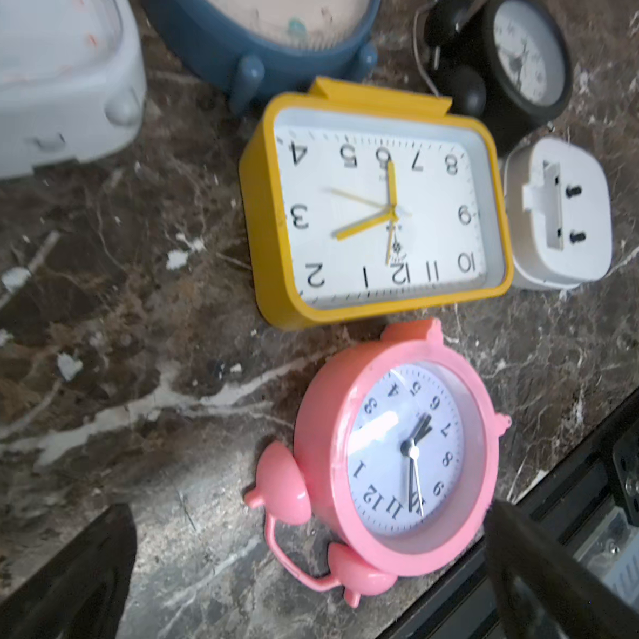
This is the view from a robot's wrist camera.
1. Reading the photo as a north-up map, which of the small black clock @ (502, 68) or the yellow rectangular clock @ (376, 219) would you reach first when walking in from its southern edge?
the yellow rectangular clock
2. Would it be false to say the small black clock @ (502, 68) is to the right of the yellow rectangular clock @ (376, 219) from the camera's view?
no
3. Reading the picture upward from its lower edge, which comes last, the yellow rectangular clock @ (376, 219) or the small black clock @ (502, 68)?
the small black clock
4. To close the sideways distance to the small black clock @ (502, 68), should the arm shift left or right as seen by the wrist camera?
right
